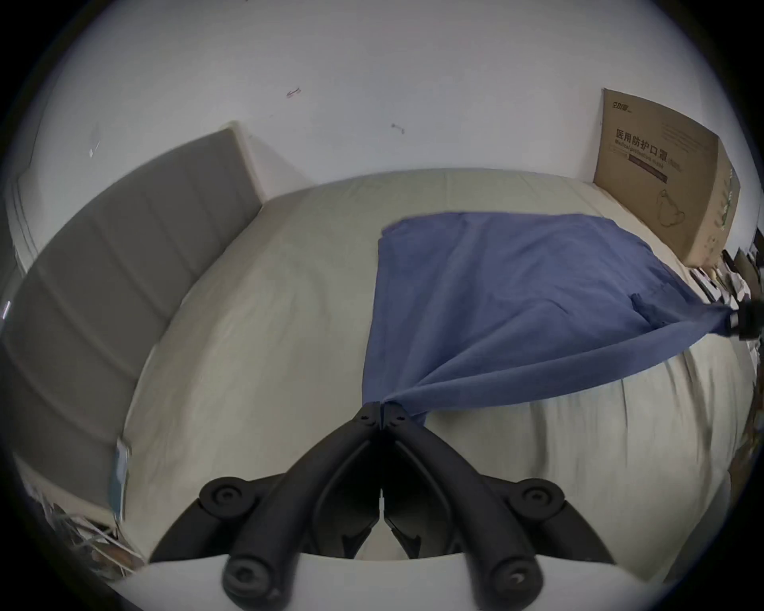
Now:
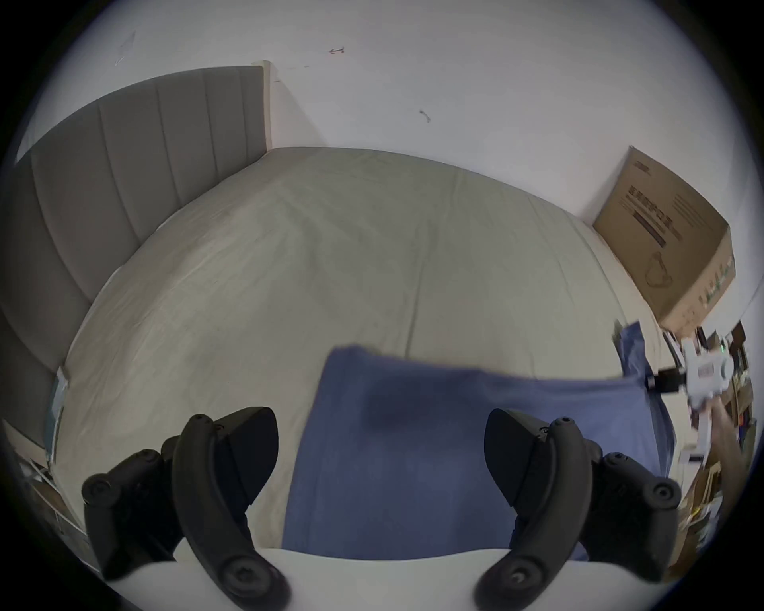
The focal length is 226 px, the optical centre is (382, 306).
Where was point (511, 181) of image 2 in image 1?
[500, 164]
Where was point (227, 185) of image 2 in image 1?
[234, 249]
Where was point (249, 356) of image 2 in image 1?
[287, 406]
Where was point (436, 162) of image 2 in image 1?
[422, 170]
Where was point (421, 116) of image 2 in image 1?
[394, 130]
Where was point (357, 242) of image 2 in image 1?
[361, 278]
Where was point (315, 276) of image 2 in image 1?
[330, 322]
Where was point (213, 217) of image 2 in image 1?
[229, 285]
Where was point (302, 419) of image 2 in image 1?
hidden
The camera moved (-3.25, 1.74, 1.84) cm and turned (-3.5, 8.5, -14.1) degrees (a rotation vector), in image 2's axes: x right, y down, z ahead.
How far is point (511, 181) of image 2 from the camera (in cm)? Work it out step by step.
Same point in image 1: (500, 164)
Lens distortion: too large to triangulate
Depth ≈ 72.2 cm
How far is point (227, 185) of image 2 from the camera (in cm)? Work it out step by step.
Same point in image 1: (234, 249)
Lens distortion: too large to triangulate
Depth ≈ 43.9 cm
